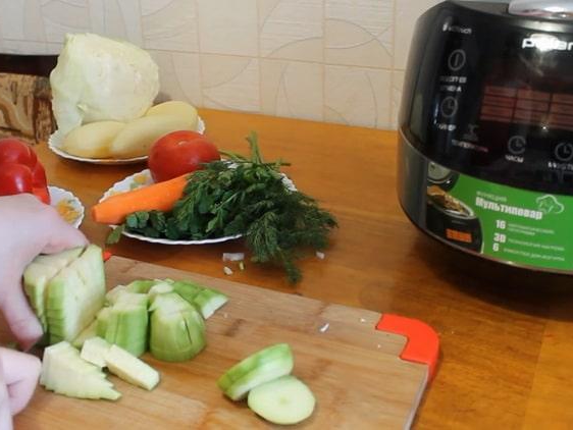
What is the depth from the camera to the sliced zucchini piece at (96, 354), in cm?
69.0
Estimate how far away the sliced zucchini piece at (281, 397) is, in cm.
63.6
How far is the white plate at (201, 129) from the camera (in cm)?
117.0
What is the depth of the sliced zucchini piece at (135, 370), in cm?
67.4
